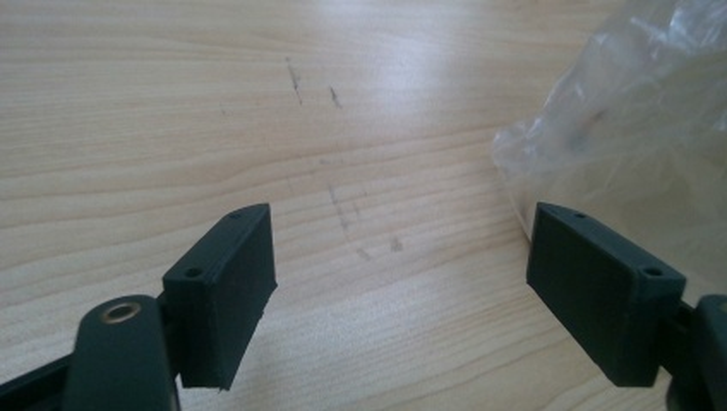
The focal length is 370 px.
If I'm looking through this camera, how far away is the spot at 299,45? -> About 24.3 cm.
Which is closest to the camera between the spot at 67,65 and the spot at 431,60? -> Looks like the spot at 67,65.
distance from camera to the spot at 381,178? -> I'd say 19.6 cm.
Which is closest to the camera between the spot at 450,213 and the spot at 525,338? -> The spot at 525,338 is nearer.
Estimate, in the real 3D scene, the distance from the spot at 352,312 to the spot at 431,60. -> Roughly 19.2 cm in a straight line.
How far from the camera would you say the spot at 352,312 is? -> Around 15.4 cm.
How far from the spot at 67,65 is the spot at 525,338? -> approx 26.4 cm
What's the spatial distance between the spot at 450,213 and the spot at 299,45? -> It's about 14.8 cm.
